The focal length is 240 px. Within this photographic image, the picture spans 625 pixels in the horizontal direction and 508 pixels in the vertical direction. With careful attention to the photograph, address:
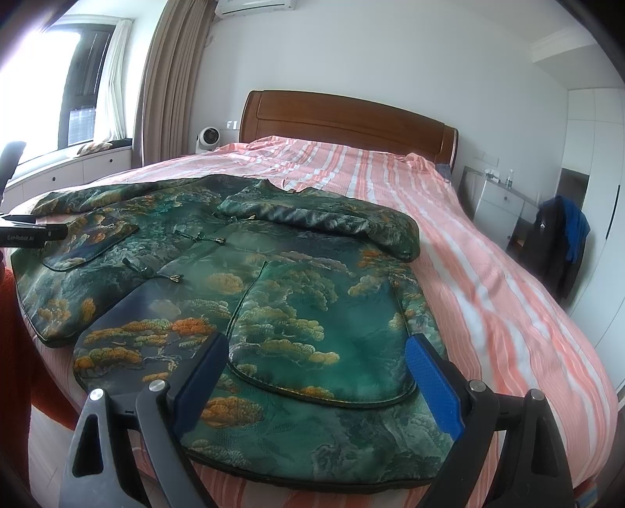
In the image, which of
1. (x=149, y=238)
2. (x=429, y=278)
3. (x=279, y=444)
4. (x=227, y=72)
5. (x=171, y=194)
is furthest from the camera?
(x=227, y=72)

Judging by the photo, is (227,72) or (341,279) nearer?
(341,279)

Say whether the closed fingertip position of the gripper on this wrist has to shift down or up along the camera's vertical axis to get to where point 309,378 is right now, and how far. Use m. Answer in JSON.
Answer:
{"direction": "down", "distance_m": 0.032}

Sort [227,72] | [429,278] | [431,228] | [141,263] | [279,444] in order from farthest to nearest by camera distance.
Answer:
[227,72] > [431,228] > [429,278] > [141,263] > [279,444]

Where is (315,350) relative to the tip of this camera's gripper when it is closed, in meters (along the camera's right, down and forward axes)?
(-0.001, 0.019, 0.029)

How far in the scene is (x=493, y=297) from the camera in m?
0.313

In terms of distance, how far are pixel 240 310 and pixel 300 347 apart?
0.054 m

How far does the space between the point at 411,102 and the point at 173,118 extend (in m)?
2.082

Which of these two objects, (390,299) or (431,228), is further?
(431,228)

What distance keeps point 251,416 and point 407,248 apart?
286 millimetres

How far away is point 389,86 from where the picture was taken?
1.422 metres

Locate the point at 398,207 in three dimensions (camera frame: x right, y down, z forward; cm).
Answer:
(27.6, -20.6, 74.4)

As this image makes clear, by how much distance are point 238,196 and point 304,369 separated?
331 mm

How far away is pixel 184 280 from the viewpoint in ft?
0.630

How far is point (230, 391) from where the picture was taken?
120 millimetres

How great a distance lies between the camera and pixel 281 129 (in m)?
1.666

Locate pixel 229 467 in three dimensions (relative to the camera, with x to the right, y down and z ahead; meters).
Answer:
(-0.042, 0.096, 0.080)

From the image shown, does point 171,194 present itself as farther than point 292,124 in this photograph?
No

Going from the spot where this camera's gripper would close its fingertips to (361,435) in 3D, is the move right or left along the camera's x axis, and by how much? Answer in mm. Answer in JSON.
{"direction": "right", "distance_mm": 25}

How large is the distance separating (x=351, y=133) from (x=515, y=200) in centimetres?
133.1

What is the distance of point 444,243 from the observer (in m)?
0.491

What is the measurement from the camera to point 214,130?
1762 mm

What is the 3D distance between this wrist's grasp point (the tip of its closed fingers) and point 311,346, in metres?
0.037

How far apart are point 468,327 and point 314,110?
1879 millimetres

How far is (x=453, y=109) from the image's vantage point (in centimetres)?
138.1

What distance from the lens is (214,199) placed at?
1.350 ft

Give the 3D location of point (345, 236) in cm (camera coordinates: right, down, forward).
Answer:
(4.3, -4.8, 33.8)
